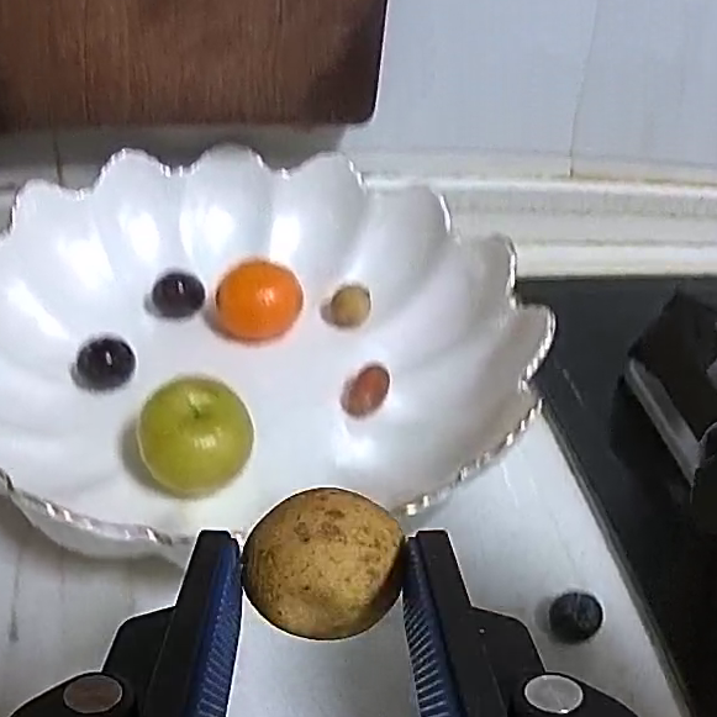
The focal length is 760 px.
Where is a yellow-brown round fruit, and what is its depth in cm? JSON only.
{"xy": [319, 569], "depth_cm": 11.4}
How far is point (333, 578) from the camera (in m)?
0.11
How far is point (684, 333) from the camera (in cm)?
35.9
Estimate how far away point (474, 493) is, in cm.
33.6
